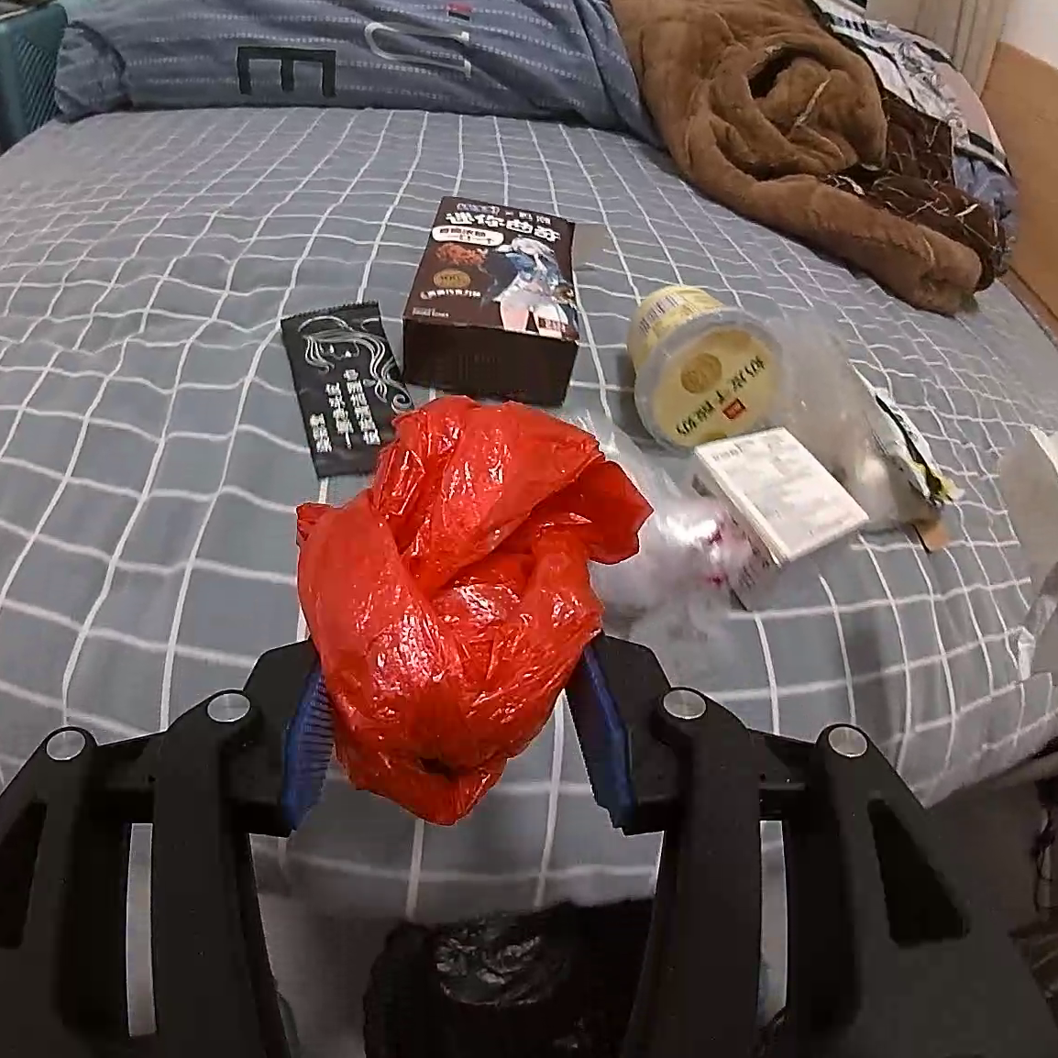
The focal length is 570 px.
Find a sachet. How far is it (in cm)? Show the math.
Pixel: (345, 390)
Endpoints: (298, 403), (402, 377)
Size in pixels = sqrt((402 - 298)^2 + (403 - 377)^2) = 107 px
Actual size ≈ 5.8 cm
Depth = focal length * actual size / size in pixels = 570 * 5.8 / 107 = 30.9 cm
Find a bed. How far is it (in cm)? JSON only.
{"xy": [47, 380], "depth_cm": 27.4}
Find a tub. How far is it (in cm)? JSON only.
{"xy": [707, 380], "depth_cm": 26.5}
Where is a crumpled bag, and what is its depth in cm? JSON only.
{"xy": [450, 619], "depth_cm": 9.1}
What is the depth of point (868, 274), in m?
0.54
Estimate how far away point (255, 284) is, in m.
0.36
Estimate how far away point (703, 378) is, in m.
0.26
